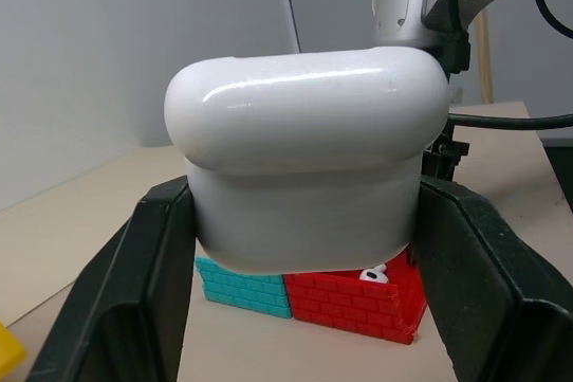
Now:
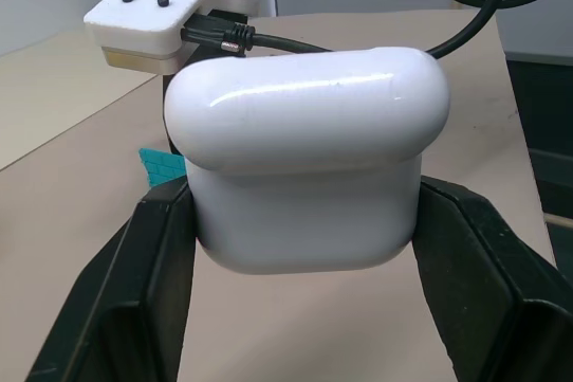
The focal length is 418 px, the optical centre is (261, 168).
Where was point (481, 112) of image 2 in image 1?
[527, 201]
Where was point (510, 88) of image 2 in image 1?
[554, 175]
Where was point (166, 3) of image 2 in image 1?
hidden
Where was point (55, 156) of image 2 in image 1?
hidden
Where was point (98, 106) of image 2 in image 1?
hidden
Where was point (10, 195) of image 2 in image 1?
hidden
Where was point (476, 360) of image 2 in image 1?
on the gripper
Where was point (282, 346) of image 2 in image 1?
out of view
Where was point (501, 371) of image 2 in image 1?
on the gripper
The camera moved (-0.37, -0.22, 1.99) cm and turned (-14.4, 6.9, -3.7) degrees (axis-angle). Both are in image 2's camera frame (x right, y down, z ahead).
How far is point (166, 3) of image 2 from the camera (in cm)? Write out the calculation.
Same point in image 1: hidden, so can't triangulate
Depth ≈ 18.4 cm
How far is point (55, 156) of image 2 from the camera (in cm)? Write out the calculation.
Same point in image 1: hidden, so can't triangulate
Depth ≈ 34.6 cm
